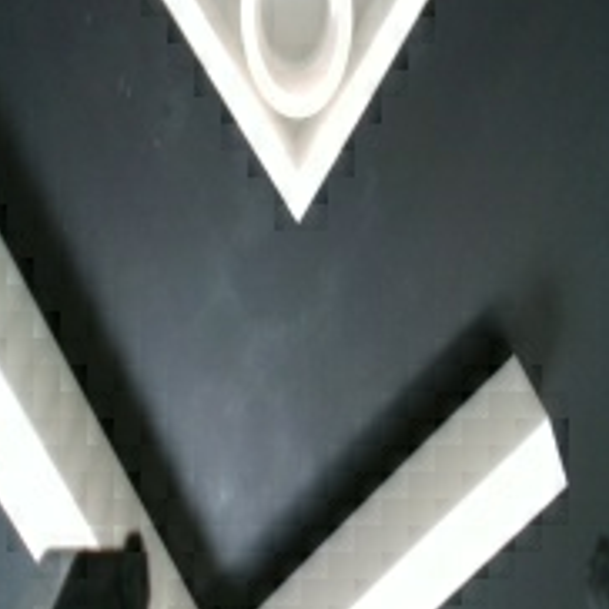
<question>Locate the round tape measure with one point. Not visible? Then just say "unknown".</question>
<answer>unknown</answer>
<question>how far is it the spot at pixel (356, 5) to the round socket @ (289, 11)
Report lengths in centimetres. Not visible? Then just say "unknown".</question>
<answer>About 2.2 cm apart.</answer>
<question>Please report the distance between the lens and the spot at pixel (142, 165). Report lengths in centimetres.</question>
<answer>It's about 18.9 cm away.</answer>
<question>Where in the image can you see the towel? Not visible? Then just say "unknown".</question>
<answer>unknown</answer>
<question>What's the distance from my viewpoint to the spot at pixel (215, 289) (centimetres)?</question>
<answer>It's roughly 20.0 cm from the lens.</answer>
